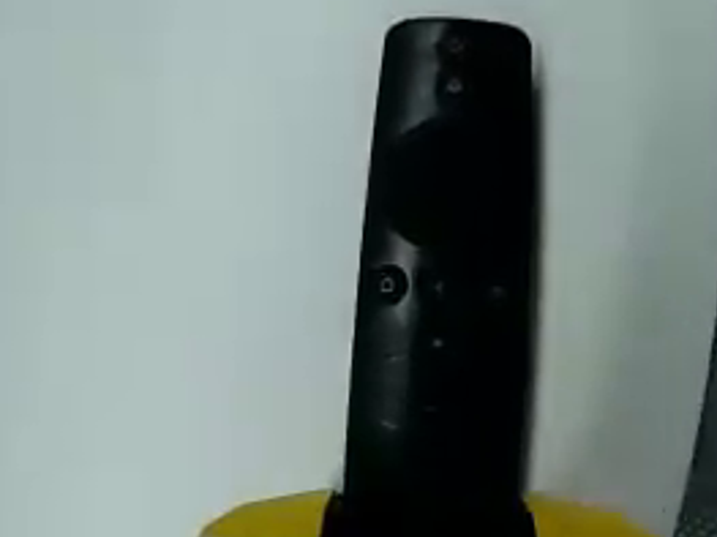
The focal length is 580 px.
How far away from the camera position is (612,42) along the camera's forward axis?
5.45 inches

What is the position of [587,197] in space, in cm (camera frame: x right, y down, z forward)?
(5.6, -1.7, 13.4)

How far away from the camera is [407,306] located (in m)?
0.113

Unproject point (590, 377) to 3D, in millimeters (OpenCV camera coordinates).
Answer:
(54, 27, 128)

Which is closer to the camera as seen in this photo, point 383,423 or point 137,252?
point 383,423

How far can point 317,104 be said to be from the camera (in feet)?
0.479

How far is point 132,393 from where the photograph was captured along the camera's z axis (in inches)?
5.56

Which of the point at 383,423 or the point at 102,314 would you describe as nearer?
the point at 383,423

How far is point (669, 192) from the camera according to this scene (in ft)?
0.429

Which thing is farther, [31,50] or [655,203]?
[31,50]

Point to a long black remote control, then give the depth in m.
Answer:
[440,301], 0.112 m

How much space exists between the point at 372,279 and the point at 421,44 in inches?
2.10

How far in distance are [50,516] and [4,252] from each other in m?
0.078

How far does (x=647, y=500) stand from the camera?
12.1cm

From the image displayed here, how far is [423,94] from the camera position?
0.119 meters

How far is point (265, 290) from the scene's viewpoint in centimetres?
14.1

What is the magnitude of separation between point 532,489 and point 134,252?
0.117m

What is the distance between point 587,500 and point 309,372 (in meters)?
0.074

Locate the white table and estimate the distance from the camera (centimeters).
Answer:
[77, 110], 15.5 centimeters
